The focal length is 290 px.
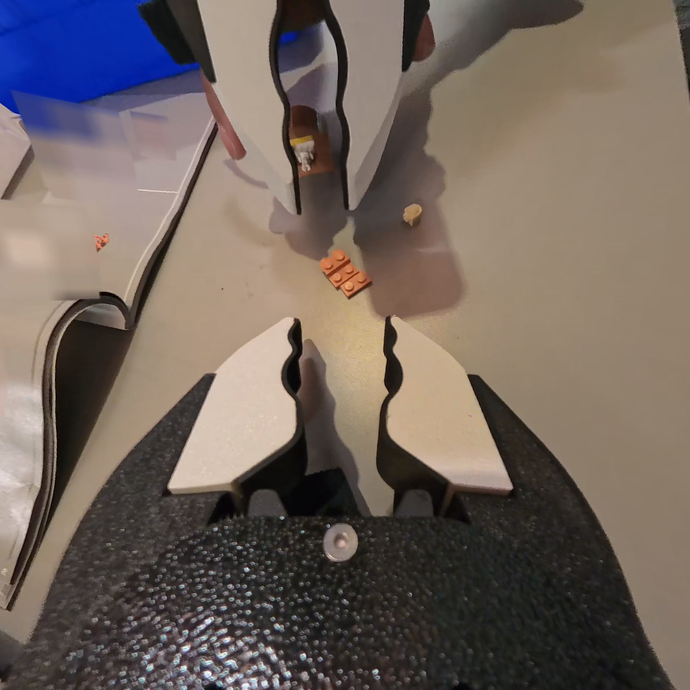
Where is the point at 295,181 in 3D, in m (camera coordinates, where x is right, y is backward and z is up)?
(-0.023, -0.132, 0.074)

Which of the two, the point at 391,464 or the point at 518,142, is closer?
the point at 391,464

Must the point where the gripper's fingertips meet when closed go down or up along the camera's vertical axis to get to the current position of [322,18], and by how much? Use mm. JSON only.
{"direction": "up", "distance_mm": 142}

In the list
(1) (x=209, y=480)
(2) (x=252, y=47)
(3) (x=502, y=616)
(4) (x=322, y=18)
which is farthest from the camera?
(4) (x=322, y=18)

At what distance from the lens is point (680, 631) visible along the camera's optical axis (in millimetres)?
102

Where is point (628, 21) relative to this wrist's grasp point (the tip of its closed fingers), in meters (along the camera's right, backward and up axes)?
(0.174, -0.034, 0.187)

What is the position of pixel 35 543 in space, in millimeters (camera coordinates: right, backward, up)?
(-163, -152, -105)

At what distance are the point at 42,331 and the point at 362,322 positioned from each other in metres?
0.158

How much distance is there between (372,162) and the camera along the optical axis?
133mm

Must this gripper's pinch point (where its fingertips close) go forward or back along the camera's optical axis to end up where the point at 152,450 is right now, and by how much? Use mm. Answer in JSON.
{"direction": "back", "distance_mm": 75}

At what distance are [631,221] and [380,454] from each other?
0.175 meters

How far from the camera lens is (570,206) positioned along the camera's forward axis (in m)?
0.152

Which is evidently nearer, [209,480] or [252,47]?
[209,480]

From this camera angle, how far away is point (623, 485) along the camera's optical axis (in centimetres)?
11.6

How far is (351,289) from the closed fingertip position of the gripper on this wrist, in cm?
2.4

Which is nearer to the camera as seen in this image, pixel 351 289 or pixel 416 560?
pixel 416 560

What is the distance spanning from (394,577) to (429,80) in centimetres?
26.3

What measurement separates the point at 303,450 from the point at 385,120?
0.431 feet

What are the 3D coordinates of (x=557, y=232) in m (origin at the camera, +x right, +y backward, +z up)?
(0.110, -0.150, 0.058)

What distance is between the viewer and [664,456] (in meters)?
0.116

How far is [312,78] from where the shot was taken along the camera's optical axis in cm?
21.4

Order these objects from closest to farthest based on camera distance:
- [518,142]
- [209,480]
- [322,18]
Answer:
[209,480] < [322,18] < [518,142]

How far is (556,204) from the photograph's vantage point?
15.4cm

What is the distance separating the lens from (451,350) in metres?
0.143

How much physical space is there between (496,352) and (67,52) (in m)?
0.372

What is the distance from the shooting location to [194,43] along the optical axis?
0.330ft

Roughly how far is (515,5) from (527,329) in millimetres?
233
